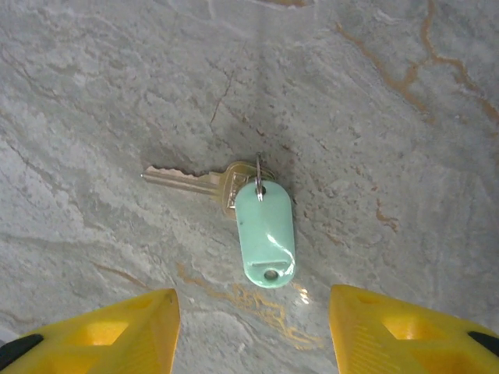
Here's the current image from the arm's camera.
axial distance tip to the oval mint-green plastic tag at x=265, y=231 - 2.9cm.
